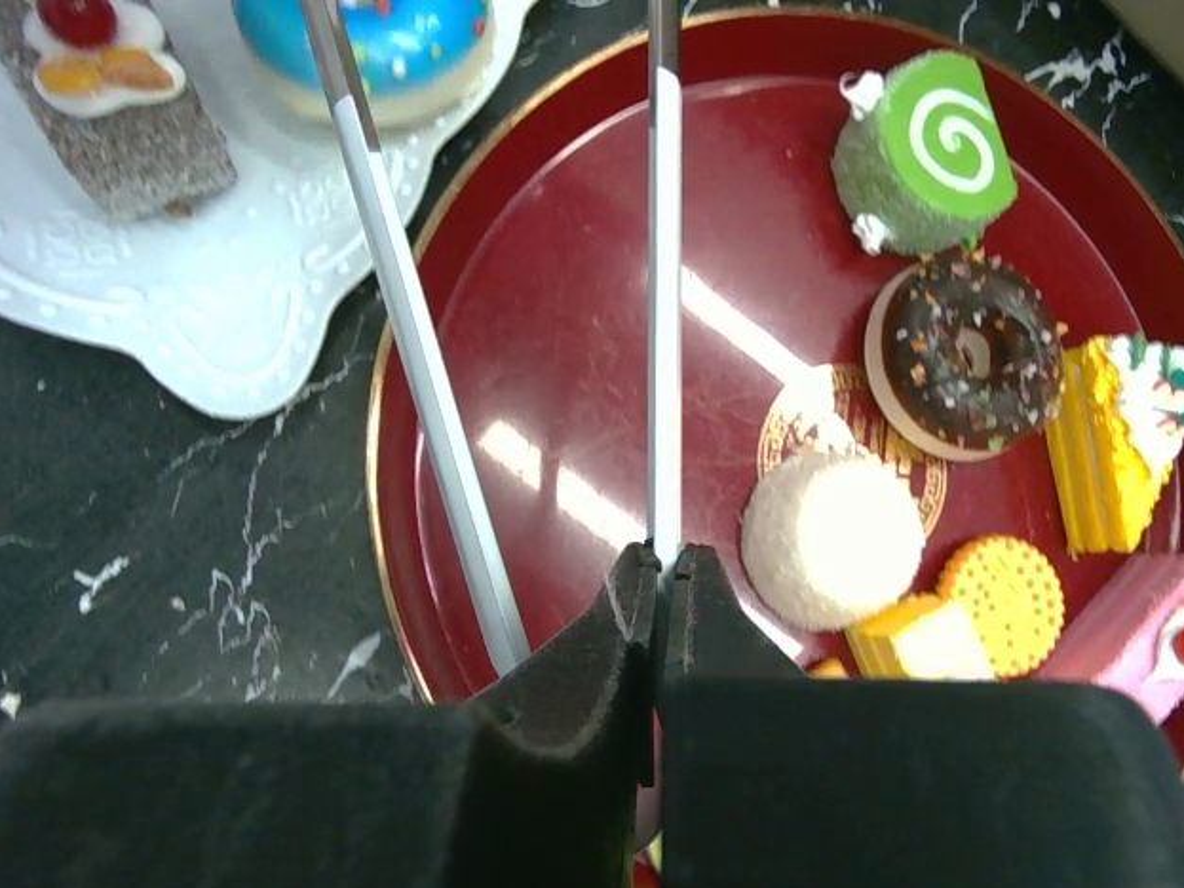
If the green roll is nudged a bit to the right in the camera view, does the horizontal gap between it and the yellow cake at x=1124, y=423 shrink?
yes
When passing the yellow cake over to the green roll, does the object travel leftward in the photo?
yes
